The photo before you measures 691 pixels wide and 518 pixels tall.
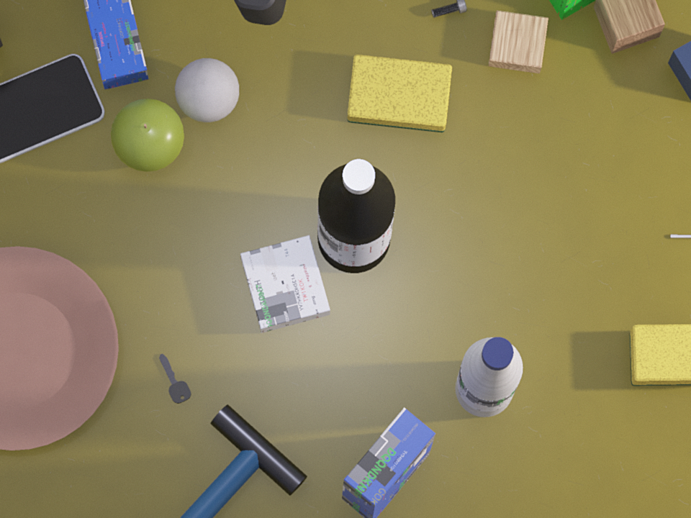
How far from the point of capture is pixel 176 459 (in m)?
3.161

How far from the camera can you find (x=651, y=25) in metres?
3.199

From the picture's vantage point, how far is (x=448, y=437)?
316.9 cm

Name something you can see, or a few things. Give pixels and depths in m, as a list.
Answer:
- ball [206,90]: 3.168 m
- bolt [450,8]: 3.244 m

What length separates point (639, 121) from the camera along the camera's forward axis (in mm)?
3235

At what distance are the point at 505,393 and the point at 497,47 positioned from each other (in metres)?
0.397

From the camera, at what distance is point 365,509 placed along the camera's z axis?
307.6 cm

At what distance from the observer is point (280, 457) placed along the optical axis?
3139mm

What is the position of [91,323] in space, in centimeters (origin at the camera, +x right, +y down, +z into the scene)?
(-26.2, 6.6, 317.5)

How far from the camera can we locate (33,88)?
3225 mm

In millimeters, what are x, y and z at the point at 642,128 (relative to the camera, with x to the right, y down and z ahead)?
(311, -137, 3234)

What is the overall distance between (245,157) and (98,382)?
0.930ft

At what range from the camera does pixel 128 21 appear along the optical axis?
10.515ft

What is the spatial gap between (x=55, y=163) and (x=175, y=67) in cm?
16.2

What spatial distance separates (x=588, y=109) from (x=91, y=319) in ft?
1.851
